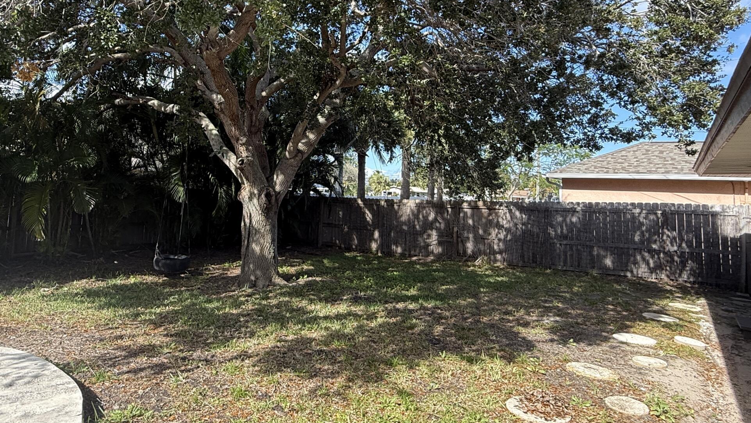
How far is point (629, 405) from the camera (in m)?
3.732
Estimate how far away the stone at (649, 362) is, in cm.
483.8
